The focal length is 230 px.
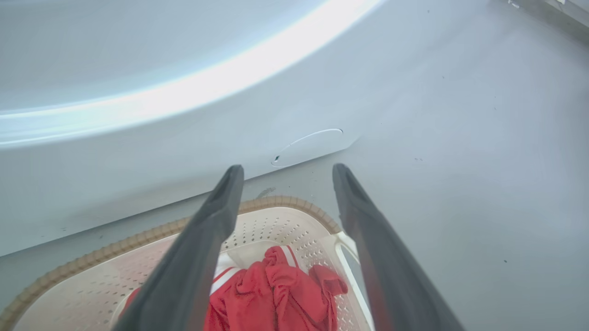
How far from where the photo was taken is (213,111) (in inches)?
6.89

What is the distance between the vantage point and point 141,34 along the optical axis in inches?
4.89

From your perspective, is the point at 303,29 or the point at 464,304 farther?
the point at 464,304

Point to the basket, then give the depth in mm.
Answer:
[285,202], 235 mm

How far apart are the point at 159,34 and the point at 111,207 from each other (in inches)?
9.00

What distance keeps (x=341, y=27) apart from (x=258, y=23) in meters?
0.055

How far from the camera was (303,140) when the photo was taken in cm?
29.0

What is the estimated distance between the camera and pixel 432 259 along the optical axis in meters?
0.389

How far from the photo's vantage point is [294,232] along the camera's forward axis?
0.955 feet

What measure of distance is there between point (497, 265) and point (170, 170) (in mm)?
561

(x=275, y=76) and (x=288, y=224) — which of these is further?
(x=288, y=224)

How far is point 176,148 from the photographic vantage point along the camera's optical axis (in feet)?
0.659

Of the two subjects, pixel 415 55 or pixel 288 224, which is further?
pixel 288 224

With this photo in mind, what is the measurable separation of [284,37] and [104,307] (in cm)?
32.8

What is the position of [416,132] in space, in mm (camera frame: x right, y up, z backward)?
(281, 62, -516)

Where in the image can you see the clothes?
(276, 294)

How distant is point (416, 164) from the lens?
0.475 meters

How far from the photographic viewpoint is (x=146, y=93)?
155mm

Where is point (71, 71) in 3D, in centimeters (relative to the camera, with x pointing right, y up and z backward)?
(-12.7, 5.1, -12.6)
